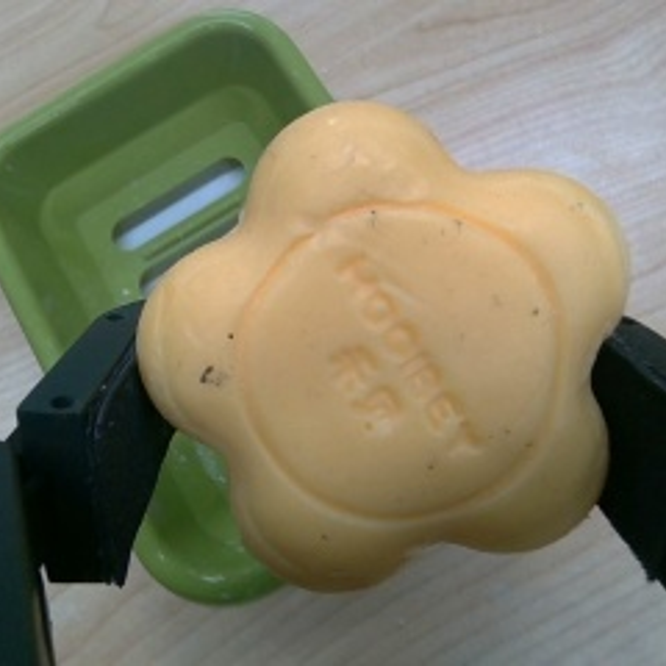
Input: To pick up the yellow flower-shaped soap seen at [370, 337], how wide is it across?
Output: About 0.055 m.
